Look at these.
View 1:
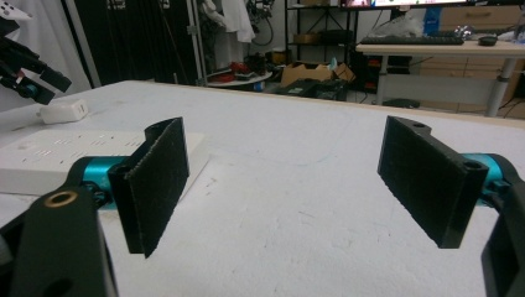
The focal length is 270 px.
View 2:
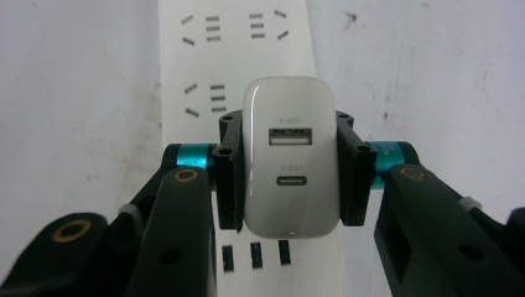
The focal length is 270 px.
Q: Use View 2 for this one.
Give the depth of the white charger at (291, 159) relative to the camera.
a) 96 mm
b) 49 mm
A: a) 96 mm
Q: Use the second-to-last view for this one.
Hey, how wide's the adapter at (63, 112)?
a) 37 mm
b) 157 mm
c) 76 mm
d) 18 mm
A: a) 37 mm
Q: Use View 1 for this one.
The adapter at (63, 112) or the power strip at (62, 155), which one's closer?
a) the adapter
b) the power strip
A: b) the power strip
